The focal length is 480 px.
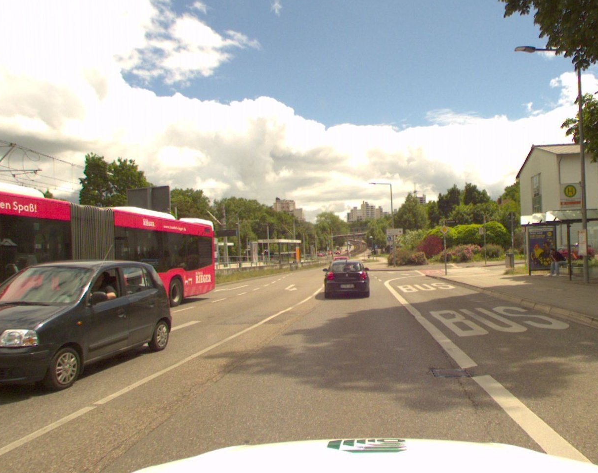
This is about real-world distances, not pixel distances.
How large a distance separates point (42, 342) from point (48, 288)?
2105 mm

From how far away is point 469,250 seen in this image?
144 ft

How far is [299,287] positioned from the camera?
2399cm

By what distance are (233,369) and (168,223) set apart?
9.78m

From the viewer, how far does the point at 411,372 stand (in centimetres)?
614

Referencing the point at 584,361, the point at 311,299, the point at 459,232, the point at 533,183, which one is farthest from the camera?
the point at 533,183

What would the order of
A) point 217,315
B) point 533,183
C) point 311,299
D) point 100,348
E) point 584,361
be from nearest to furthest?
1. point 584,361
2. point 100,348
3. point 217,315
4. point 311,299
5. point 533,183

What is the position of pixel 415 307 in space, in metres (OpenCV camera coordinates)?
(3.46, 2.05, 13.56)

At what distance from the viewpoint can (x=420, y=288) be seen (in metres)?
20.1

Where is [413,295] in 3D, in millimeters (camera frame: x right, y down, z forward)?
(4425, 2188, 17608)

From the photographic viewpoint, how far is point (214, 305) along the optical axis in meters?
16.1

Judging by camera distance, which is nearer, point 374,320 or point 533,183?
point 374,320

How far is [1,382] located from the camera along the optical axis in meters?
5.68

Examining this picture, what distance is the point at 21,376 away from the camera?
5676 mm

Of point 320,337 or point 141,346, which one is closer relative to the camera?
point 141,346

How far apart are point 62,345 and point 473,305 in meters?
10.3

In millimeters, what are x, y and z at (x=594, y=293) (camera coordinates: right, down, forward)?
(7952, 1488, 11859)

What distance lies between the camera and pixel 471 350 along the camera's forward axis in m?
7.33

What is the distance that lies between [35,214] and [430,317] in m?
8.78

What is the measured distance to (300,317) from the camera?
12.3 metres

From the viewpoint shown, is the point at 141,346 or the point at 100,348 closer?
the point at 100,348

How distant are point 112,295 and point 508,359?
5751mm

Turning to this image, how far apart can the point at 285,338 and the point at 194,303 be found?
8.92 m
